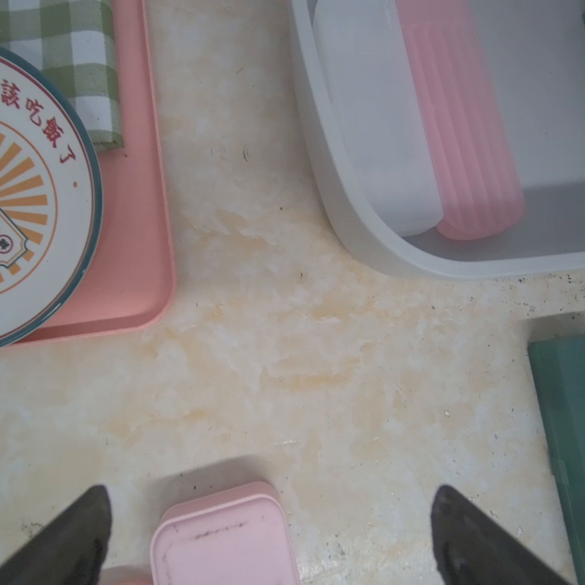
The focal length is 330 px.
If air were blown at the pink tray at (121,297) from the outside inward toward the photo's middle, which way would the pink tray at (121,297) be pushed, left or right?
[1] right
[2] left
1
If the image is split into two equal columns numbered 0 and 1 from the right, which holds the pale pink case at (469,149), column 1 or column 0?
[1] column 0
[2] column 1
1
